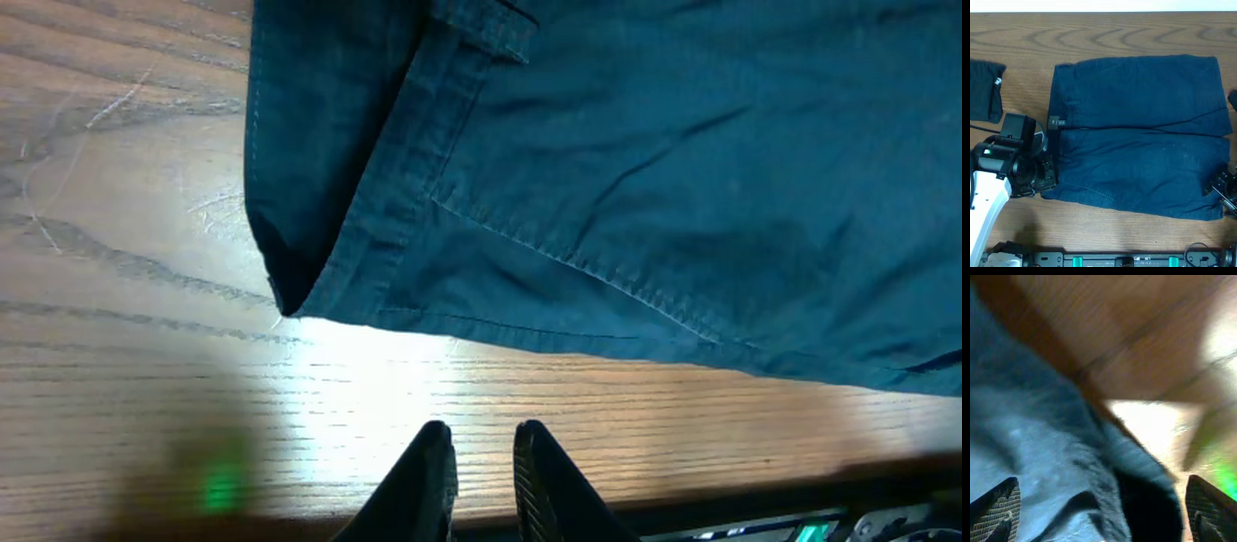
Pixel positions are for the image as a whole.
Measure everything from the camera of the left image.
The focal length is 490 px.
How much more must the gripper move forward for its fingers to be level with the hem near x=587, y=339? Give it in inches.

4 in

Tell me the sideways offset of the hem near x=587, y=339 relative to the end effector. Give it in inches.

2 in to the right

